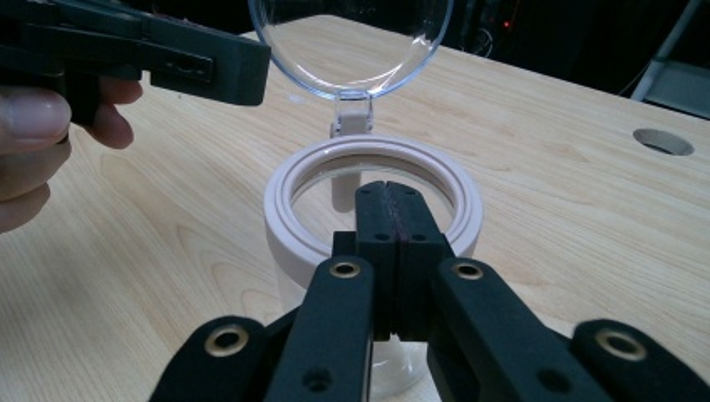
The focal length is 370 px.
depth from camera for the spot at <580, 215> 26.4 centimetres.
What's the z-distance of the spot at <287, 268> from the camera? 12.0 centimetres.
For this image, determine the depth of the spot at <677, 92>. 127.2 centimetres.
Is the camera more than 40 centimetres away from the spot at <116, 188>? No.
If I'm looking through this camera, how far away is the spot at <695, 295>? 21.4 centimetres.
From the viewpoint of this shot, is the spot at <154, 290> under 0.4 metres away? Yes.
